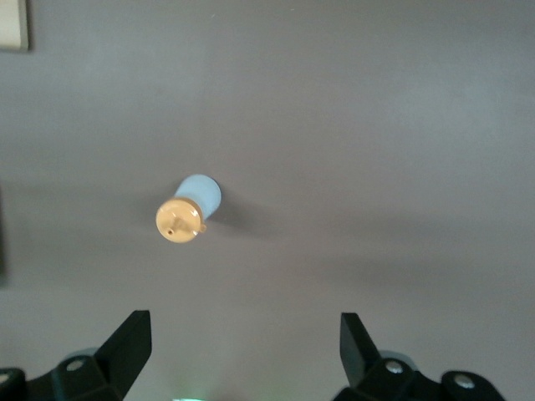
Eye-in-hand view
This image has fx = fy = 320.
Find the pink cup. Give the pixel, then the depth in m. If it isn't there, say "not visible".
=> not visible
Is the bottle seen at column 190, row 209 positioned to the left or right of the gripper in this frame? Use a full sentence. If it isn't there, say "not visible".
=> To center on the bottle seen at column 190, row 209, the arm must translate left.
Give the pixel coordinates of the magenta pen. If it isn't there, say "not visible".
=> not visible
